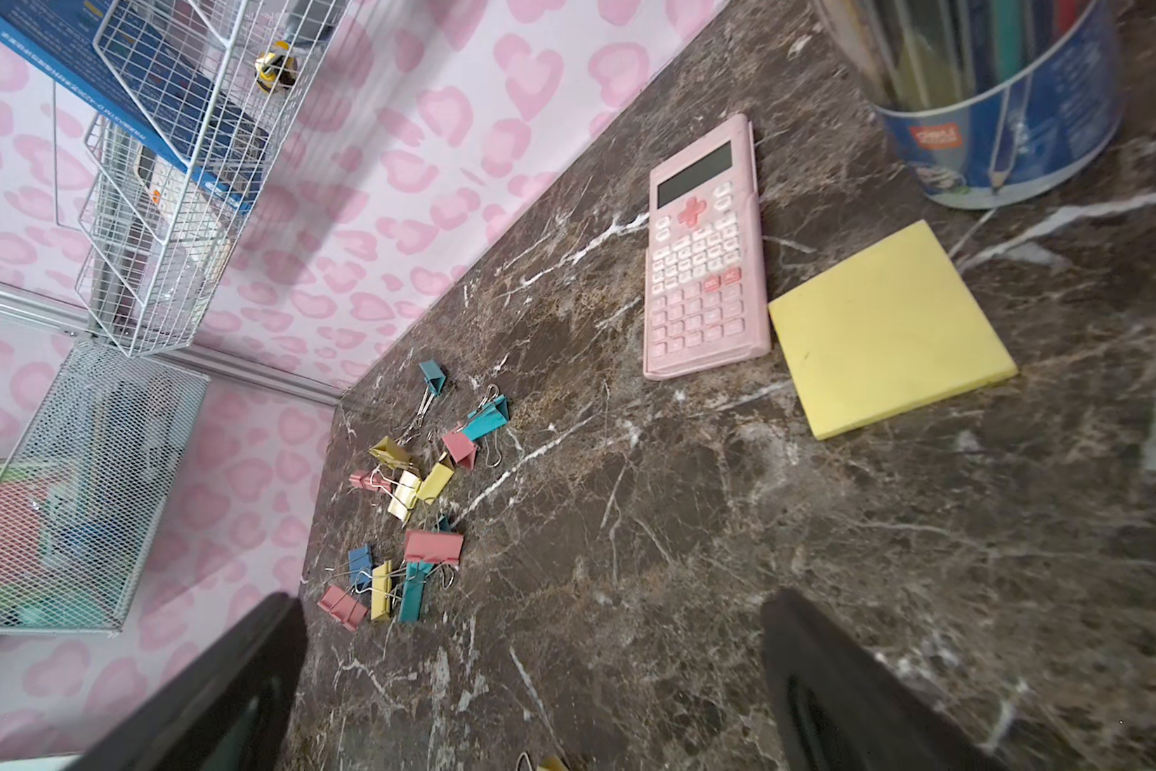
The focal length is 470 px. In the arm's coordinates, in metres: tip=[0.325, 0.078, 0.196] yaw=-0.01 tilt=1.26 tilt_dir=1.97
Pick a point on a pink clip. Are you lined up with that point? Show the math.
Pink clip: at (428, 547)
Spot straight below the gripper: (882, 665)
Gap right in the image: about -0.322 m
Gap up in the image: about 0.095 m
Image right, in the arm's axes = (cos(yaw), sin(yaw)) = (cos(-0.01), sin(-0.01)) = (1.000, -0.010)
Image up, in the arm's axes = (-sin(yaw), cos(yaw)) = (0.010, 1.000)
Move = gap right * image right + gap up * image up = -0.322 * (1.000, -0.010) + 0.095 * (0.010, 1.000) = (-0.321, 0.098) m
Target = tip + move = (0.325, 0.078) + (-0.321, 0.098) = (0.004, 0.176) m
Length of the move = sqrt((-0.321)^2 + 0.098^2) = 0.336 m
Lined up (within 0.02 m)? 0.336 >= 0.02, so no
